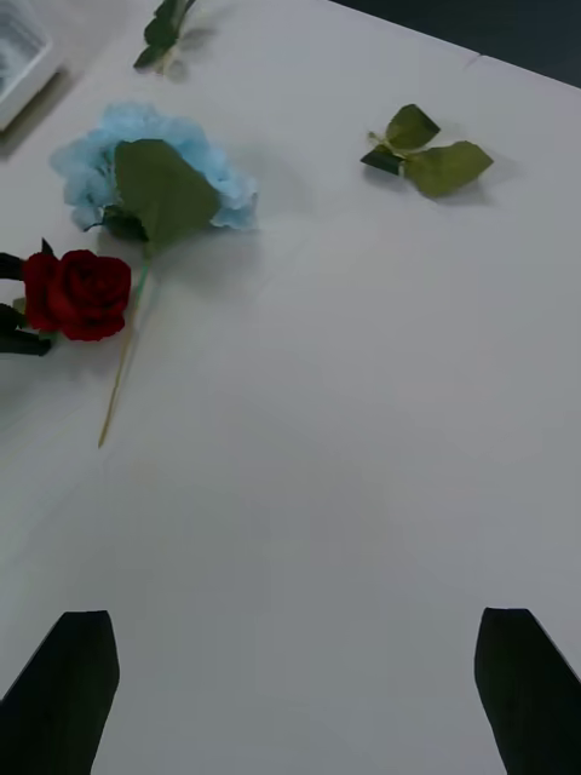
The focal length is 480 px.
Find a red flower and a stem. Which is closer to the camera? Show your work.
Red flower: at (79, 294), depth ≈ 38.5 cm
Stem: at (127, 340), depth ≈ 42.8 cm
Comparison: 38.5 < 42.8
Closer: red flower
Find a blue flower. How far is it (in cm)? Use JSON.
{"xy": [90, 173], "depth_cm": 40.7}
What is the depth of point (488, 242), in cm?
33.1
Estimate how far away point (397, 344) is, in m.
0.334
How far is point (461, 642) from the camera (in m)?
0.269
